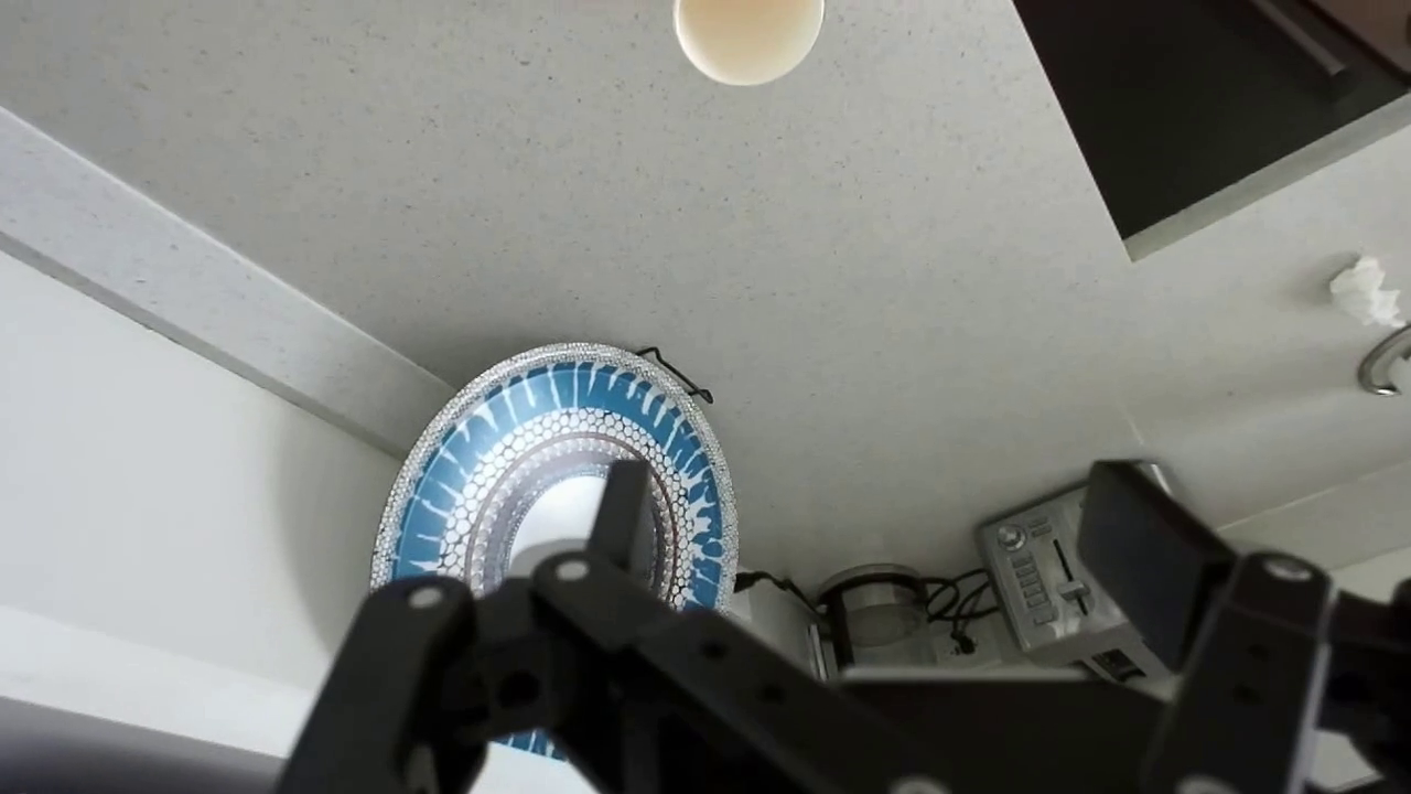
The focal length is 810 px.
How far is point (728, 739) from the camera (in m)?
0.080
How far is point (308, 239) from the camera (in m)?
0.687
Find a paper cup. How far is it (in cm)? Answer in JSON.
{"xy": [746, 40], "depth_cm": 49.2}
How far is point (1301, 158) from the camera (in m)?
0.740
